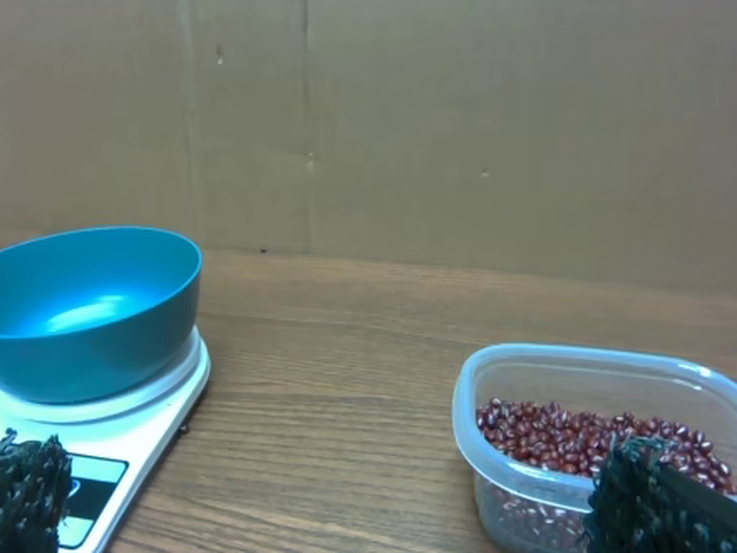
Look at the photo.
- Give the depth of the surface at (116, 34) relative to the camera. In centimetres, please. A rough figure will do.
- 58 centimetres
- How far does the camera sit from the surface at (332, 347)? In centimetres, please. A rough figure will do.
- 47 centimetres
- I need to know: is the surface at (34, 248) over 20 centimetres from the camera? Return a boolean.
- true
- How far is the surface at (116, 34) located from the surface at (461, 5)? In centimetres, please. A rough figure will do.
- 37 centimetres
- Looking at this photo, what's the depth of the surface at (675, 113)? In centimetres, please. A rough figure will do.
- 53 centimetres
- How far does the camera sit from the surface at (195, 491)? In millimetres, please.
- 323 millimetres
